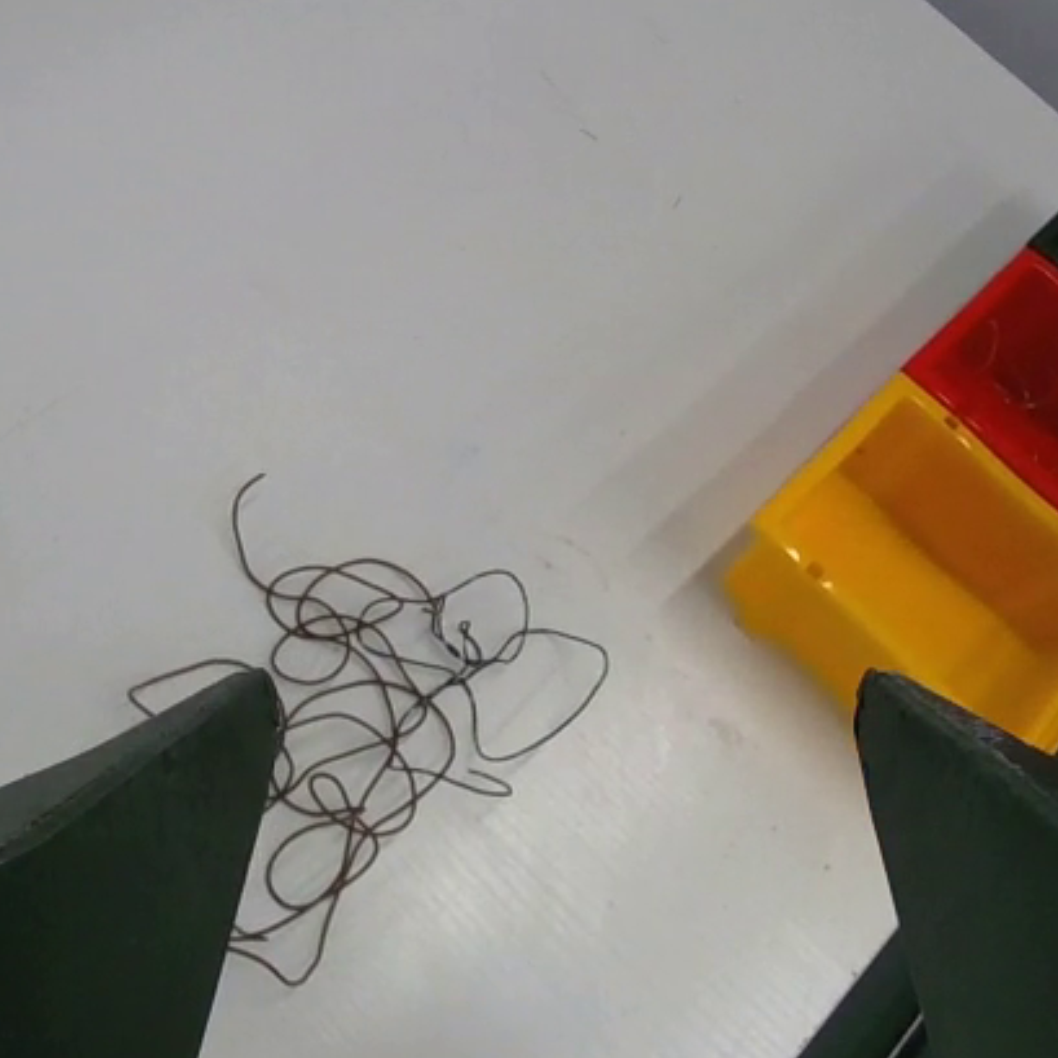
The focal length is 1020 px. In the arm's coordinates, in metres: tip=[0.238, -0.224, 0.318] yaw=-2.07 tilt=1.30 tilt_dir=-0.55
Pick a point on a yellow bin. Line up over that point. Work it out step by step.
Yellow bin: pixel (906, 554)
Spot straight below the gripper: (432, 900)
Error right in the picture: about 0.236 m
Error up in the picture: about 0.177 m
Picture right, in the arm's axes = (cos(yaw), sin(yaw)) = (cos(-2.07), sin(-2.07)) = (-0.479, -0.878)
Picture up, in the arm's axes = (-sin(yaw), cos(yaw)) = (0.878, -0.479)
Move = error right * picture right + error up * picture up = 0.236 * (-0.479, -0.878) + 0.177 * (0.878, -0.479) = (0.042, -0.292) m
Goal = tip + move = (0.238, -0.224) + (0.042, -0.292) = (0.280, -0.516) m
Length of the move = sqrt(0.042^2 + (-0.292)^2) = 0.295 m
Lined up to begin with (within 0.02 m)? 0.295 >= 0.02, so no
